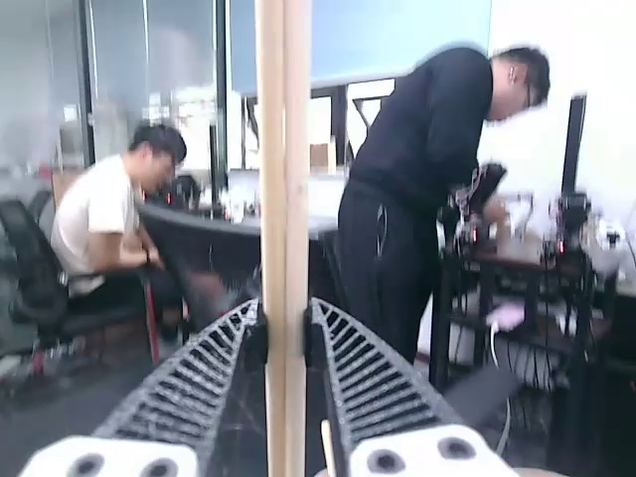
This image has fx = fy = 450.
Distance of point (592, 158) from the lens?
1.45 metres.
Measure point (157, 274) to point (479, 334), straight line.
1.36 metres.
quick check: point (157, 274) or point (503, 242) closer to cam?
Point (503, 242).
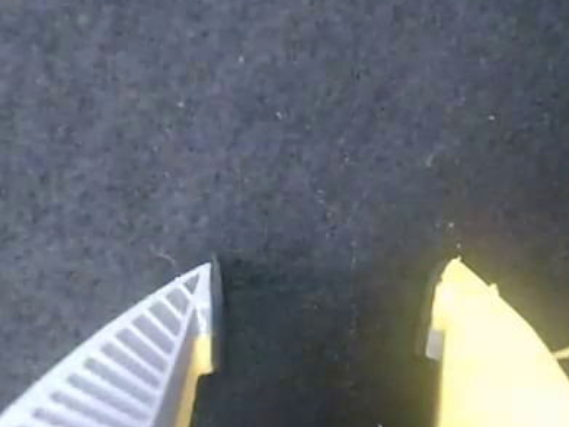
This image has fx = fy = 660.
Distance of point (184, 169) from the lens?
0.12 metres.
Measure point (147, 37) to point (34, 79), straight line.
0.02 metres.
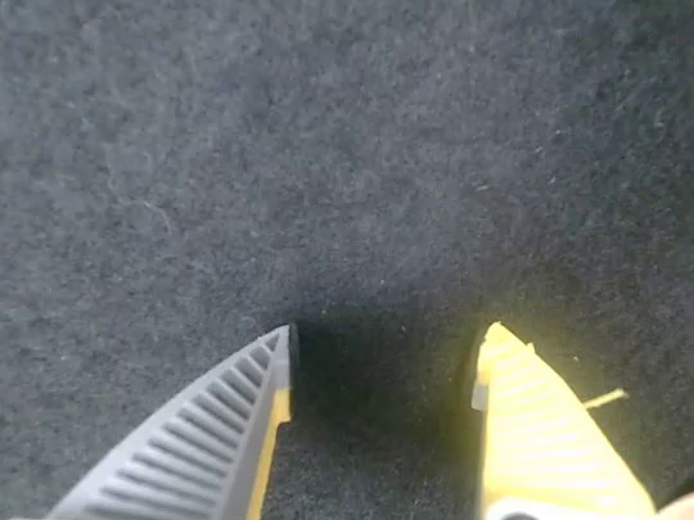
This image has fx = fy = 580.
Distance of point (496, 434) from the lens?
0.09 metres.
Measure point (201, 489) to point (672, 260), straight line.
0.10 metres.
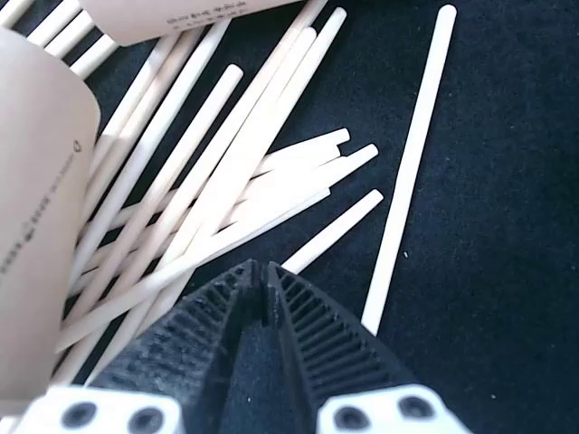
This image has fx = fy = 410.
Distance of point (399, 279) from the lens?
0.14 metres.
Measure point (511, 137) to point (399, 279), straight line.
0.06 metres.
